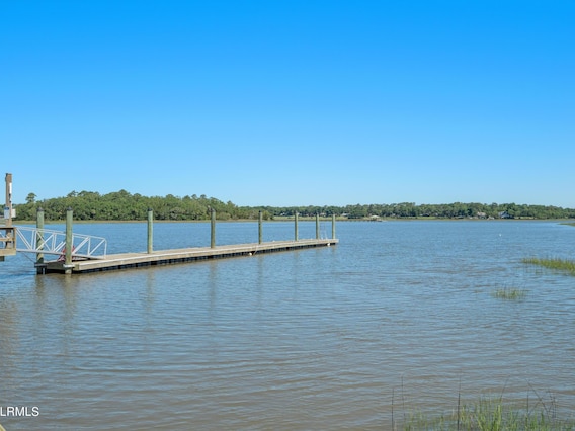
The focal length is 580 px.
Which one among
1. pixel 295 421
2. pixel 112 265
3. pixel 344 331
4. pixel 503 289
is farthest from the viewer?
pixel 112 265

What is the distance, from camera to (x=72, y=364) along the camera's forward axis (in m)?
10.3

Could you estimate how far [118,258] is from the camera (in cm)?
2719

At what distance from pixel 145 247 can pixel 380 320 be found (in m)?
34.9

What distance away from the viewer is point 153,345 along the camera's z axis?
38.7 ft

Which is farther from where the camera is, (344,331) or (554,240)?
(554,240)

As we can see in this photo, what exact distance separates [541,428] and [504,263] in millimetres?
27896

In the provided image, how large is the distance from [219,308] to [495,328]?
297 inches

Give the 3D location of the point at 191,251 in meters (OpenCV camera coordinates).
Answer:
(-5.44, 2.05, 32.99)

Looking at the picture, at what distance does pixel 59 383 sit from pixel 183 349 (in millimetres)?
2788

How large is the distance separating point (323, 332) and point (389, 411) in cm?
516

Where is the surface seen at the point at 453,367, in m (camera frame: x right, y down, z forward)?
(2.94, 2.71, 10.33)

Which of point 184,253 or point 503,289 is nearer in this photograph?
point 503,289

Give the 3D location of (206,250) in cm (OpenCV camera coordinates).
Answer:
(-482, 207, 3428)

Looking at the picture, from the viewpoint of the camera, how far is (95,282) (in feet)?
74.1

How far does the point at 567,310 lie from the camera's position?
16603 mm

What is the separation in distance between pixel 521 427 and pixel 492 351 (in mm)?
4337

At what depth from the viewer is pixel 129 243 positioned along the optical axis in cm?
5405

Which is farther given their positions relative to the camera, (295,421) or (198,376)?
(198,376)

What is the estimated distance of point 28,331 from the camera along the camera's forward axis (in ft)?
44.1

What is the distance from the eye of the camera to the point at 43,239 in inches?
949

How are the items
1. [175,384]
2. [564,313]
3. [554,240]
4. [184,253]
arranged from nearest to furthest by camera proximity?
[175,384], [564,313], [184,253], [554,240]

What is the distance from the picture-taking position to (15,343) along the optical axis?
12.1 m
